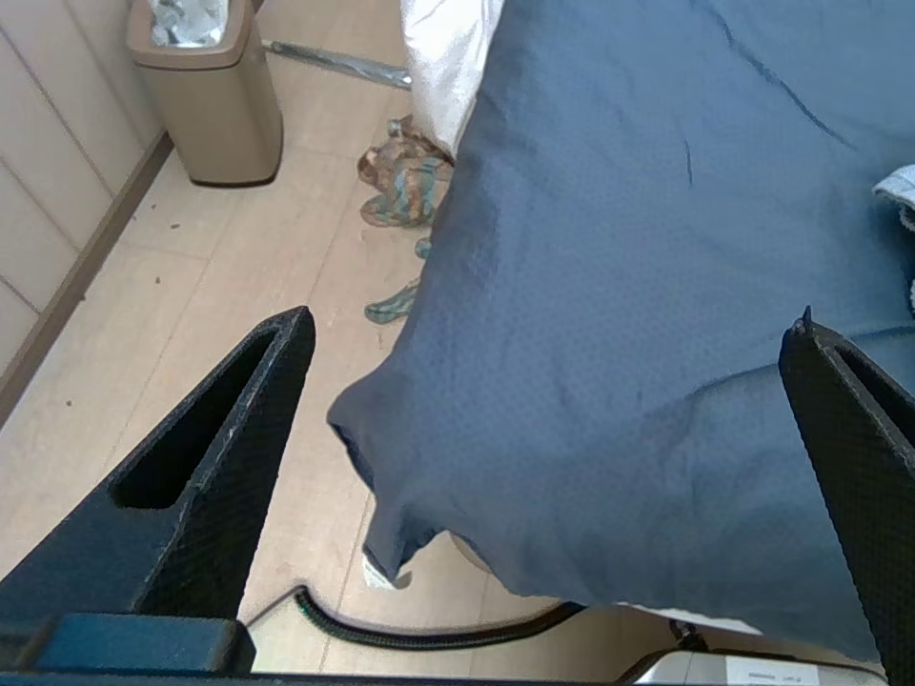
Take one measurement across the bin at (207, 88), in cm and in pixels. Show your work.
Physical size ≈ 19.6 cm
Endpoints: (155, 102), (269, 73)
Size in the image = √((269 - 155)² + (102 - 73)²) = 118 px
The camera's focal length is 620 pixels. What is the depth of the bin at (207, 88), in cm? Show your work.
Depth = focal length × physical size / size in the image = 620 × 19.6 / 118 = 103.0 cm
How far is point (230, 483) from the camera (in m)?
0.089
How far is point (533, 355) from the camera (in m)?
0.385
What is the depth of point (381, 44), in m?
1.433
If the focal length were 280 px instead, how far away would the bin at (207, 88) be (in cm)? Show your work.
Depth = focal length × physical size / size in the image = 280 × 19.6 / 118 = 46.5 cm
